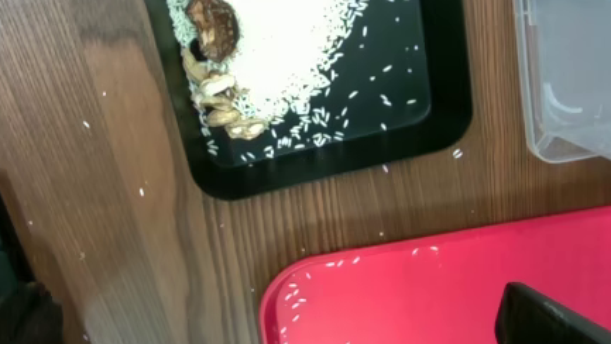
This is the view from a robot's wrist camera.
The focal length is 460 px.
Which of these two is further from the camera: the spot at 558,231, the spot at 16,172? Tell me briefly.
Answer: The more distant is the spot at 558,231.
Say how far the spot at 288,323 is from the spot at 333,100. Tell me briefly.
Answer: 184mm
Give me the depth of the spot at 333,100. Tell me briefly.
Answer: Estimated at 329mm.
